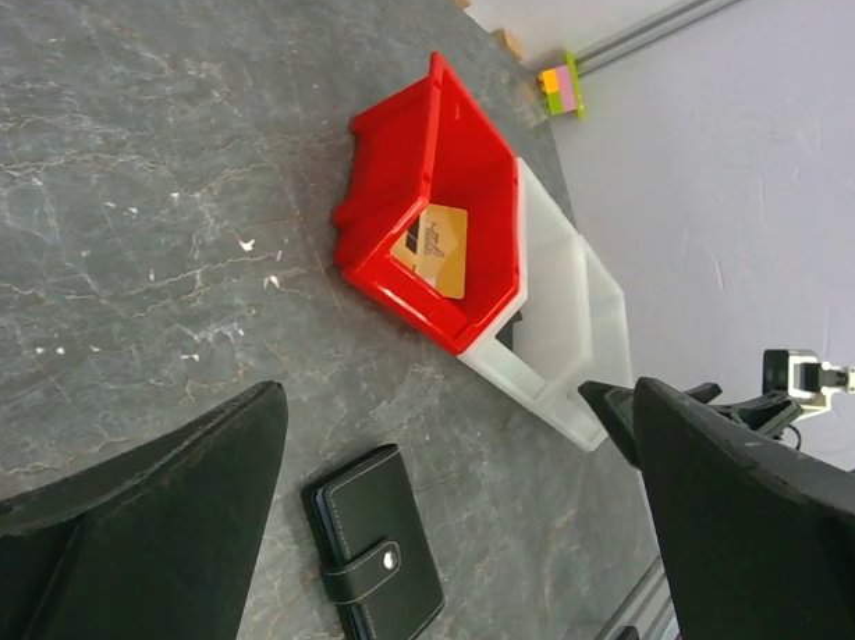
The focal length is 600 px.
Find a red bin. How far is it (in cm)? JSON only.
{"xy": [432, 157], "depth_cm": 37.9}
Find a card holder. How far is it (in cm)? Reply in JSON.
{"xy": [379, 575], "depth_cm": 32.4}
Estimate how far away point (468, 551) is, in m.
0.437
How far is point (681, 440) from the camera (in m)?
0.115
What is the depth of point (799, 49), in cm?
76.5
